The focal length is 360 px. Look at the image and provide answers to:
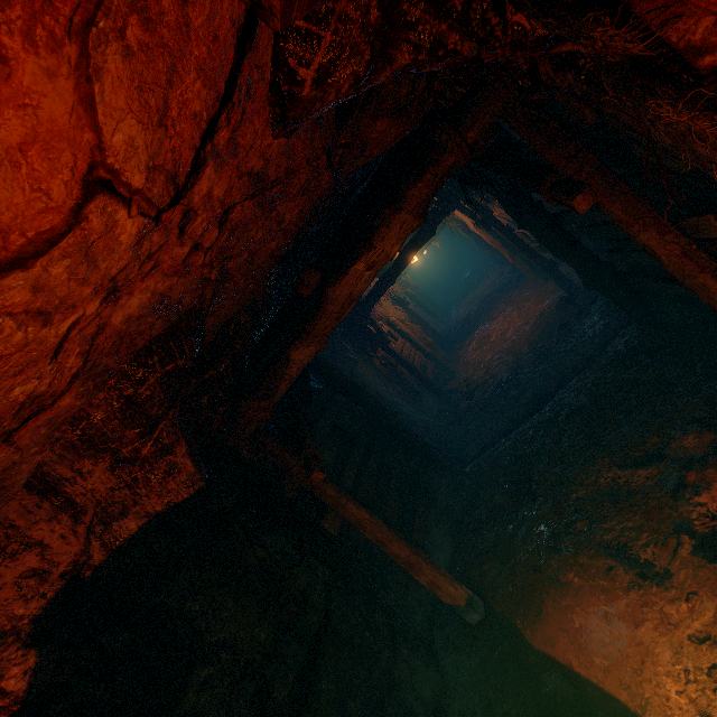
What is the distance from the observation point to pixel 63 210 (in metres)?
1.15

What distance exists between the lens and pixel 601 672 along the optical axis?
3109mm

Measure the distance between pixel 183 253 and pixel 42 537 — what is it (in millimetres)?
2278

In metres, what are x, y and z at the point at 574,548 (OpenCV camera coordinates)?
(2.38, 2.10, 3.96)

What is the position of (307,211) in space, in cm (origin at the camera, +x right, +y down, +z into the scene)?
(-44, -128, 312)

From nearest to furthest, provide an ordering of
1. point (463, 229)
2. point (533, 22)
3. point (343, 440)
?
point (533, 22) → point (343, 440) → point (463, 229)

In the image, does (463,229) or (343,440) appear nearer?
(343,440)

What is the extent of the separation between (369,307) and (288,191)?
7039 millimetres

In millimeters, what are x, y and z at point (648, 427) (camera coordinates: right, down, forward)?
(3528, 839, 4367)

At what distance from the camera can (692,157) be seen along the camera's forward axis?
103 inches

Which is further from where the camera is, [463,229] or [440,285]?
[440,285]

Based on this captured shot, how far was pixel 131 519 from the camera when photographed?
3.01m

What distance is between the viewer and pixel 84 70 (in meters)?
0.99

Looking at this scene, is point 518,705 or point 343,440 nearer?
point 518,705

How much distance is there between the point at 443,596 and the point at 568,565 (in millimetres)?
1562

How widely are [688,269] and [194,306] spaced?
3.95 metres

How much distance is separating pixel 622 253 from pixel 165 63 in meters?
5.20

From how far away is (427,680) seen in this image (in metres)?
4.25

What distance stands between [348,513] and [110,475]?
8.75ft

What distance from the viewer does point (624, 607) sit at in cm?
325

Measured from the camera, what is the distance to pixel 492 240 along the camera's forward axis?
11.1 metres

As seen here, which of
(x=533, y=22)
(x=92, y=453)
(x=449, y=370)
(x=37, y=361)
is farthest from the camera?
(x=449, y=370)

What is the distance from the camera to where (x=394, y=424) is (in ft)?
22.3
